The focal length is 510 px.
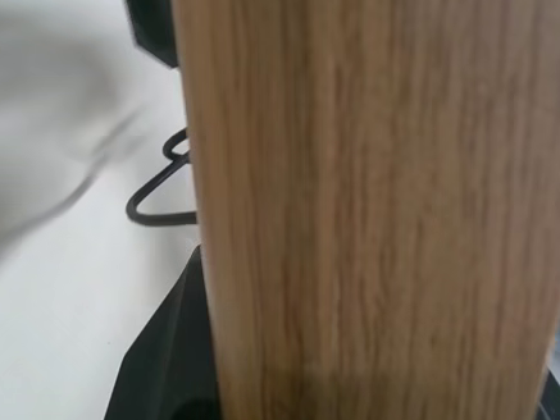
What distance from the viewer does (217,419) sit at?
0.192 ft

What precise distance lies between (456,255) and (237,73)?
2.8 cm

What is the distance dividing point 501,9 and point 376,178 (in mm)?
18

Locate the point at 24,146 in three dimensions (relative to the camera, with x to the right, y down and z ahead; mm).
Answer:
(-135, -34, 262)

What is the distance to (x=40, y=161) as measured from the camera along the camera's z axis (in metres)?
0.27

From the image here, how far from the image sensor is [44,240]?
0.841ft

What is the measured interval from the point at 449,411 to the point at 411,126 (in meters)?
0.03

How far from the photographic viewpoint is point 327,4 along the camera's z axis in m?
0.04

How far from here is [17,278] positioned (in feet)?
0.76

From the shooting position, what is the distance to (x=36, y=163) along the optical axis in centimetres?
26.7

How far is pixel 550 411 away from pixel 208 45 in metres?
0.06

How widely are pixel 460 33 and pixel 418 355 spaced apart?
0.105ft

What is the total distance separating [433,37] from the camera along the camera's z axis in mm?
44

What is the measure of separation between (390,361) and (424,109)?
2.6 centimetres

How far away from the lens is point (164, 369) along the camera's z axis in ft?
0.20

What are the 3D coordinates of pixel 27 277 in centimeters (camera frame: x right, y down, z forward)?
(-12.0, 3.2, 23.7)

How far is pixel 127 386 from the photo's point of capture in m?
0.06

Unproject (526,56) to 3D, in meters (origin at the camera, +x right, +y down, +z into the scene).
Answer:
(0.022, -0.014, 0.045)
